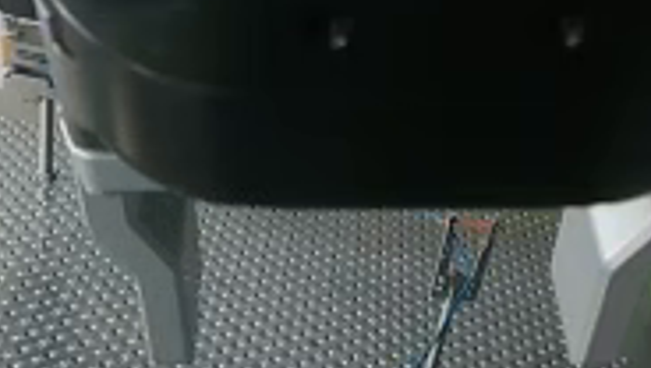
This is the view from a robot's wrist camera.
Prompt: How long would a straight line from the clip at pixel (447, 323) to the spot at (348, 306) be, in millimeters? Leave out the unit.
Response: 160

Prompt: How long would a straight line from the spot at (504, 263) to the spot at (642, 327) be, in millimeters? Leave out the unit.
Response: 132

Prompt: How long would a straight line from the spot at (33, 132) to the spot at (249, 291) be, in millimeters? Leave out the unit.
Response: 310

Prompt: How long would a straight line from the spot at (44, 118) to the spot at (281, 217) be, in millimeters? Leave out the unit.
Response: 226

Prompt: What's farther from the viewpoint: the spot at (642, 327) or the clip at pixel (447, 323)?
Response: spot at (642, 327)

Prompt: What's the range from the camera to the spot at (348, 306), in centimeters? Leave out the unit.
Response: 87.3

